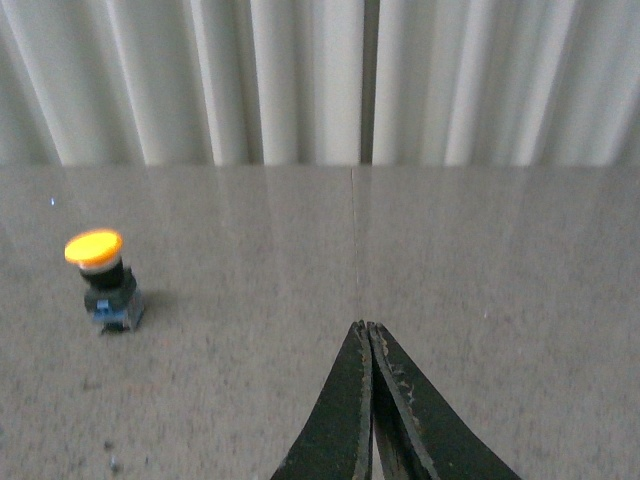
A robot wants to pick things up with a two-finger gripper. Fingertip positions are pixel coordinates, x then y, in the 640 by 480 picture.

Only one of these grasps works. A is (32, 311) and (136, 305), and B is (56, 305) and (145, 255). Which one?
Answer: B

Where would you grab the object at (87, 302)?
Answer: [[65, 281], [144, 274]]

